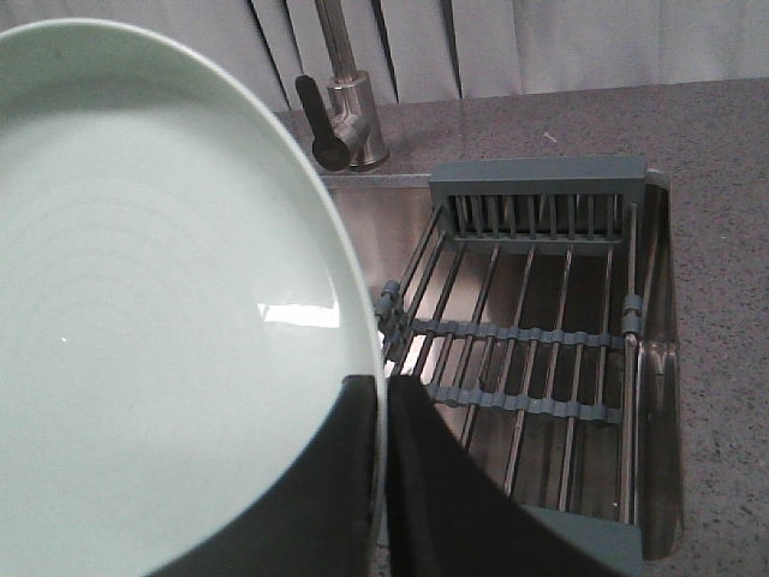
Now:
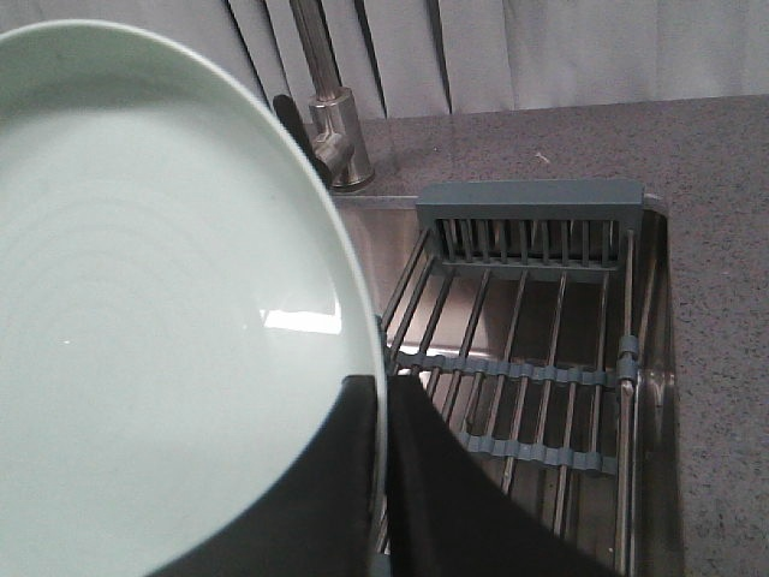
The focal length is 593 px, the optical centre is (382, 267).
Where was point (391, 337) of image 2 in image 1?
[406, 306]
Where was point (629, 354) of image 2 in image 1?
[632, 310]
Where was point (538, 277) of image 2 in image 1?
[546, 250]
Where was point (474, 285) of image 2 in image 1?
[483, 260]
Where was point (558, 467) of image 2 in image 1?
[566, 418]
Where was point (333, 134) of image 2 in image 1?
[350, 114]
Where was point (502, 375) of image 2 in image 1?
[513, 339]
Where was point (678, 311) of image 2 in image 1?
[678, 272]
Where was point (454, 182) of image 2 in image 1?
[466, 160]
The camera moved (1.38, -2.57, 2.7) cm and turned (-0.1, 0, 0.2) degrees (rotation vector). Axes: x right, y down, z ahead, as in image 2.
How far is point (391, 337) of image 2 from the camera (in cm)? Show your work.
In image 1: (406, 306)
Lens distortion: small
Corrected for the turn = (406, 306) rotated by (0.1, 0, -0.2) degrees = (406, 305)
Parallax in y = 305 − 337 = -32 px
Pixels from centre = 305 − 267 = 38 px
Depth = (focal length × move down − pixels from centre × move ahead) / parallax = (593 × (-2.57) − 38 × 2.7) / (-32) = (-1524.01 − 102.6) / (-32) = -1626.61 / (-32) = 50.8 cm
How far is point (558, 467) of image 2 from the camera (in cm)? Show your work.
In image 1: (566, 418)
Lens distortion: small
Corrected for the turn = (566, 418) rotated by (0.1, 0, -0.2) degrees = (566, 416)
Parallax in y = 416 − 467 = -51 px
Pixels from centre = 416 − 267 = 149 px
Depth = (focal length × move down − pixels from centre × move ahead) / parallax = (593 × (-2.57) − 149 × 2.7) / (-51) = (-1524.01 − 402.3) / (-51) = -1926.31 / (-51) = 37.8 cm
